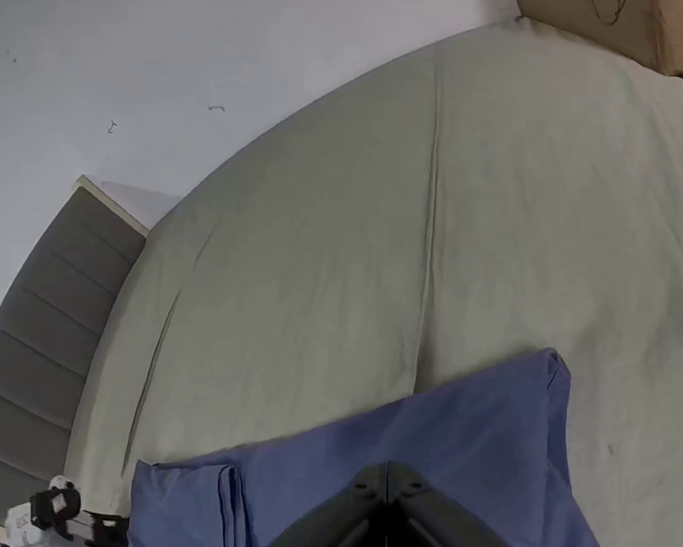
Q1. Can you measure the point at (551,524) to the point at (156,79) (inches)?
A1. I'd say 49.8 inches.

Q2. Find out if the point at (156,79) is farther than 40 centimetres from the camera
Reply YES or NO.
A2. YES.

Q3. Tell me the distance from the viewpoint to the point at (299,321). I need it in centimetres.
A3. The point at (299,321) sits about 35.0 centimetres away.

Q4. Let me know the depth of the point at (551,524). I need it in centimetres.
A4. Its depth is about 12.1 centimetres.

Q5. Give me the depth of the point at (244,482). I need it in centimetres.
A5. Roughly 25.8 centimetres from the viewpoint.

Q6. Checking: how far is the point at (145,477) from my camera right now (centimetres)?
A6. 33.1 centimetres from the camera.

